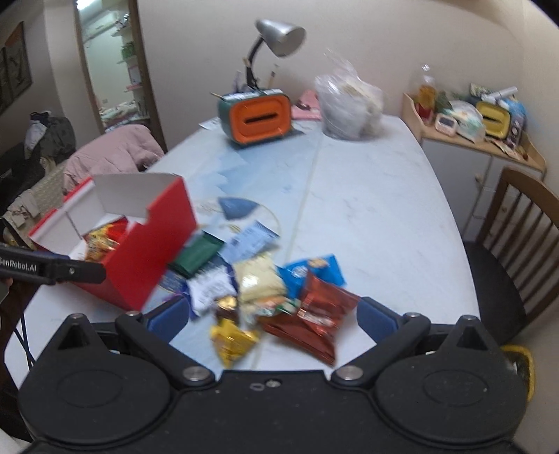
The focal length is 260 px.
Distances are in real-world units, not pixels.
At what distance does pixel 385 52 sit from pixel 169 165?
0.928 metres

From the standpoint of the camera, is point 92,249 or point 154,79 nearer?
point 92,249

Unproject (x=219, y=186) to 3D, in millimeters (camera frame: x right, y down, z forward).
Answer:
(-124, -115, 564)

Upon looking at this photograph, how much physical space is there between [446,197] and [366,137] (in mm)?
390

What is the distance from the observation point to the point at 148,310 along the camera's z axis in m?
0.334

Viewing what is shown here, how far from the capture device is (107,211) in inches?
20.65

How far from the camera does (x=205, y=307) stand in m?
0.321

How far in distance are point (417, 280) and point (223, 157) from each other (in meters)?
0.566

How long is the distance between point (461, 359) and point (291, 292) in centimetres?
26.9

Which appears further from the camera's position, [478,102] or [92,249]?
[478,102]

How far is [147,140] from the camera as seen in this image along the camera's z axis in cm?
109.4

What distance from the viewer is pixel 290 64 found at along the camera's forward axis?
3.067ft

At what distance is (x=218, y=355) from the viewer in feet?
0.928

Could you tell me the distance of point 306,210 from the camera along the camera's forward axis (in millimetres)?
477

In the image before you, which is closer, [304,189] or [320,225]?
[320,225]

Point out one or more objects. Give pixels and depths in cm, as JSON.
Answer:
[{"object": "brown-red bag", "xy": [314, 321], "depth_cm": 26.1}, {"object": "yellow packet", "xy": [231, 341], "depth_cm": 26.0}, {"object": "desk lamp", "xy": [276, 38], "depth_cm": 64.7}]

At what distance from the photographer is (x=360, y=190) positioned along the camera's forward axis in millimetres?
514

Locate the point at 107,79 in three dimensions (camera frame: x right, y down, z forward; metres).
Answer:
(-2.285, -2.168, 2.506)
